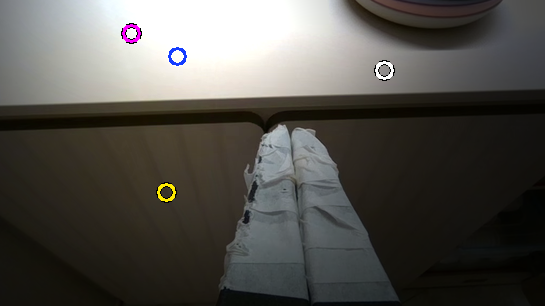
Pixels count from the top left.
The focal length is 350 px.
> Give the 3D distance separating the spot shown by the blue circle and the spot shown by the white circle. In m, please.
0.225 metres
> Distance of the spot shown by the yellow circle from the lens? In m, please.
0.488 metres
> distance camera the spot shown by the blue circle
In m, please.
0.385 metres
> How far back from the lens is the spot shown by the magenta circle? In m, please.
0.408 metres
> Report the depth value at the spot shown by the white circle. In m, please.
0.378 metres
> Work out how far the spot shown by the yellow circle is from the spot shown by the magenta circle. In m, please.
0.213 metres
